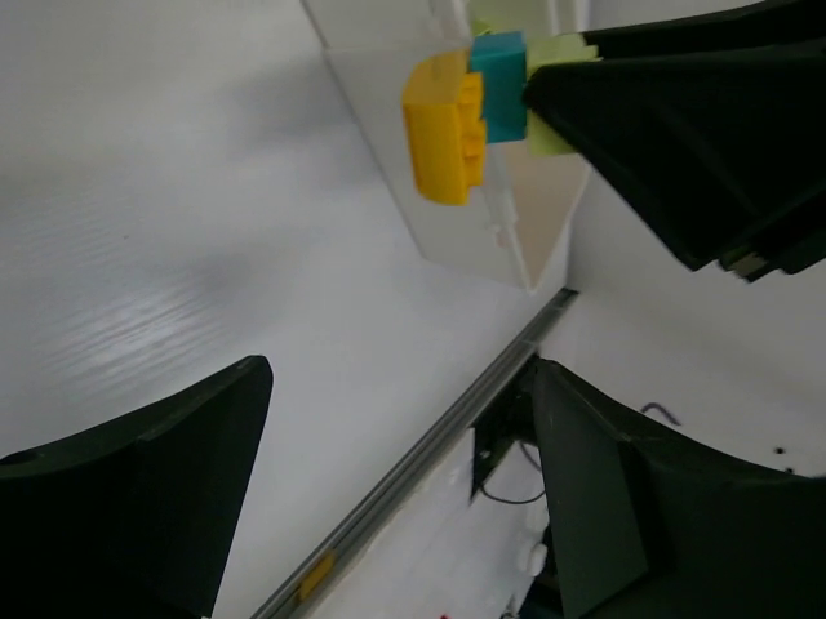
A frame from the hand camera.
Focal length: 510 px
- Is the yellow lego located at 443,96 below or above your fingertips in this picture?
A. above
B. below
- A.
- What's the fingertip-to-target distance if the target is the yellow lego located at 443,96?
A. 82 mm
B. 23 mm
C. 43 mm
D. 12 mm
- A.
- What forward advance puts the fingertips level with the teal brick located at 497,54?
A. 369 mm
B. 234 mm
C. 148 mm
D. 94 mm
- D.
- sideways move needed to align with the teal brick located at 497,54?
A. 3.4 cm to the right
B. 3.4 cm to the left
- A.
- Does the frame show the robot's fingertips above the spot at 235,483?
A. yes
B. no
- A.
